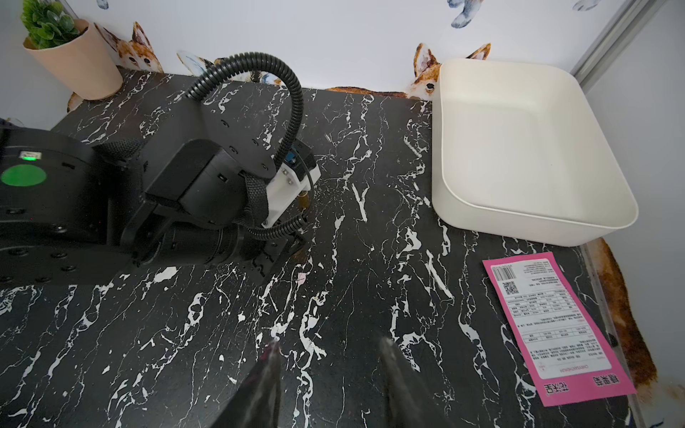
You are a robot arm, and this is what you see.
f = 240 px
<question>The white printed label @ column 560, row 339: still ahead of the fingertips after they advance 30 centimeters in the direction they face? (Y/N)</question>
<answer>N</answer>
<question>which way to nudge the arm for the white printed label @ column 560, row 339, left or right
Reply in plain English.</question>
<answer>For alignment with the white printed label @ column 560, row 339, the direction of travel is right.</answer>
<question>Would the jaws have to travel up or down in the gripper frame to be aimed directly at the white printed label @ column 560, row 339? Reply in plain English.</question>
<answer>In the end effector's frame, pointing straight at the white printed label @ column 560, row 339 requires the gripper to move down.</answer>
